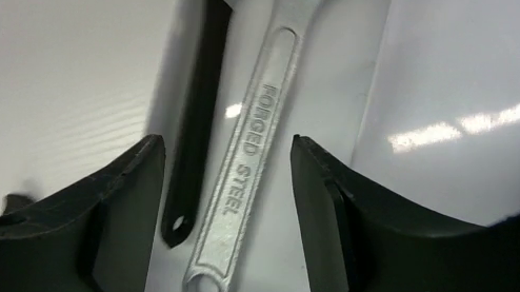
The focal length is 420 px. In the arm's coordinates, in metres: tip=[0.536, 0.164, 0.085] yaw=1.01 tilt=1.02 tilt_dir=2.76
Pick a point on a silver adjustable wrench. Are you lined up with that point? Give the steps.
Silver adjustable wrench: pixel (284, 62)
Spot straight below the gripper: (266, 144)
Gap right in the picture ≈ 0.011 m
Gap up in the picture ≈ 0.043 m
Picture right, in the arm's axes = (cos(yaw), sin(yaw)) = (cos(1.01), sin(1.01)) = (0.532, 0.847)
Picture up, in the arm's axes = (-sin(yaw), cos(yaw)) = (-0.847, 0.532)
Move = gap right × picture right + gap up × picture up = 0.011 × (0.532, 0.847) + 0.043 × (-0.847, 0.532) = (-0.031, 0.032) m
Goal = tip + move = (0.536, 0.164) + (-0.031, 0.032) = (0.505, 0.196) m
Distance to move = √((-0.031)² + 0.032²) = 0.045 m
Lined up (within 0.02 m)? 0.045 ≥ 0.02, so no
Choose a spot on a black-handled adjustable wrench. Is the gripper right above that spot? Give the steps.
Black-handled adjustable wrench: pixel (205, 83)
Spot straight below the gripper: (266, 144)
Gap right in the picture ≈ -0.032 m
Gap up in the picture ≈ 0.033 m
Picture right, in the arm's axes = (cos(yaw), sin(yaw)) = (cos(1.01), sin(1.01)) = (0.532, 0.847)
Picture up, in the arm's axes = (-sin(yaw), cos(yaw)) = (-0.847, 0.532)
Move = gap right × picture right + gap up × picture up = -0.032 × (0.532, 0.847) + 0.033 × (-0.847, 0.532) = (-0.045, -0.010) m
Goal = tip + move = (0.536, 0.164) + (-0.045, -0.010) = (0.491, 0.154) m
Distance to move = √((-0.045)² + (-0.010)²) = 0.046 m
Lined up (within 0.02 m)? 0.046 ≥ 0.02, so no
